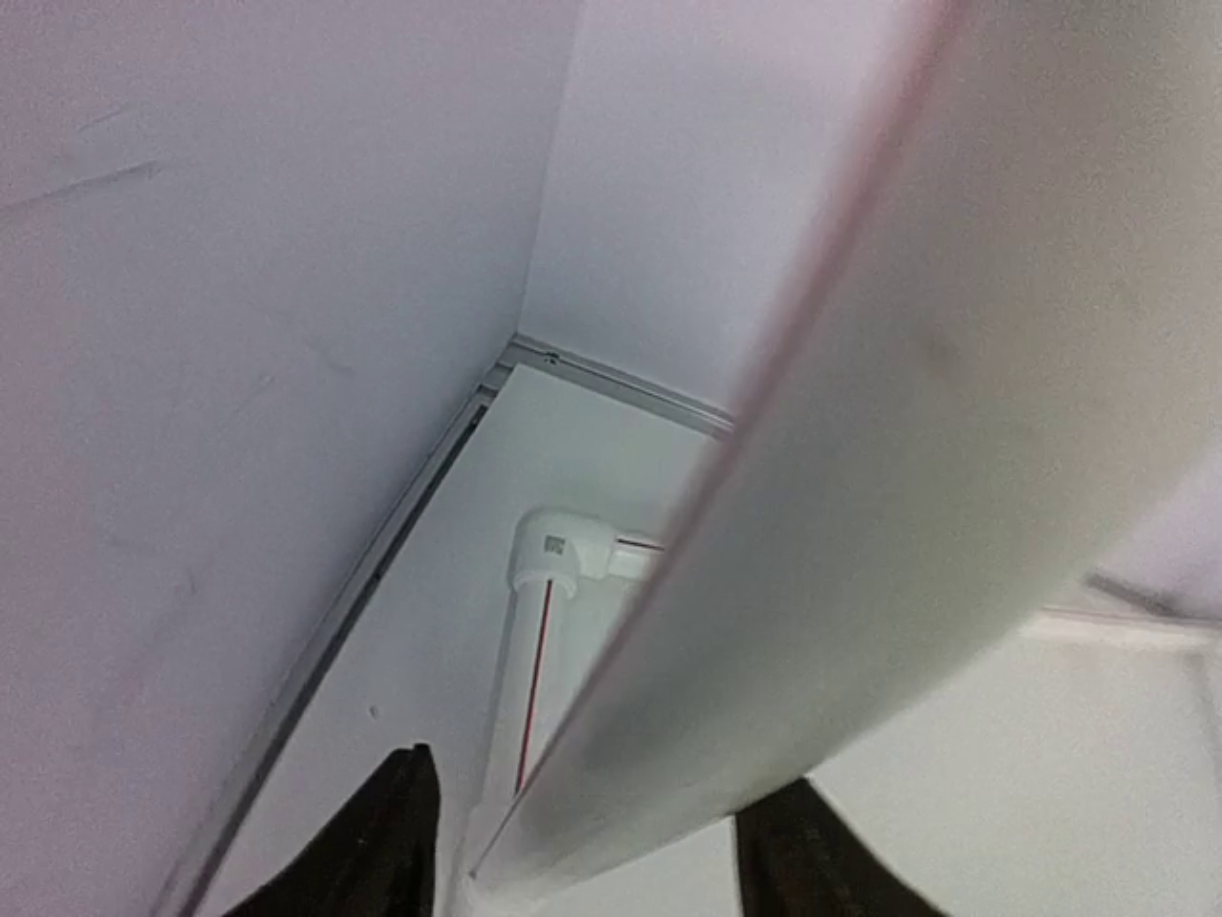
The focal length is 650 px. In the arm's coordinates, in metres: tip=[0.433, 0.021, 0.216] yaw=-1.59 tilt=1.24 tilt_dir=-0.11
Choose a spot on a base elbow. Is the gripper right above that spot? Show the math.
Base elbow: pixel (564, 551)
Spot straight below the gripper: (473, 889)
Error right in the picture: about 0.034 m
Error up in the picture: about 0.194 m
Picture right, in the arm's axes = (cos(yaw), sin(yaw)) = (cos(-1.59), sin(-1.59)) = (-0.019, -1.000)
Picture up, in the arm's axes = (-sin(yaw), cos(yaw)) = (1.000, -0.019)
Move = error right * picture right + error up * picture up = 0.034 * (-0.019, -1.000) + 0.194 * (1.000, -0.019) = (0.193, -0.038) m
Target = tip + move = (0.433, 0.021) + (0.193, -0.038) = (0.626, -0.017) m
Distance to move = sqrt(0.193^2 + (-0.038)^2) = 0.197 m
Lined up (within 0.02 m)? 0.197 >= 0.02, so no
